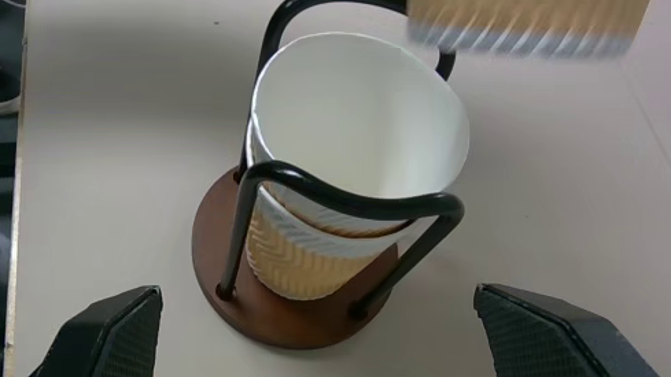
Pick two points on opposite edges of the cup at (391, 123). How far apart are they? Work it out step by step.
Physical span ≈ 7.5 cm
Endpoints: (257, 80), (467, 148)
Apparent span = √((467 - 257)² + (148 - 80)²) = 221 px
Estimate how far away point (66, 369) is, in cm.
6.9
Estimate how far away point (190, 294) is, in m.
0.270
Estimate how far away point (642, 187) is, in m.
0.348
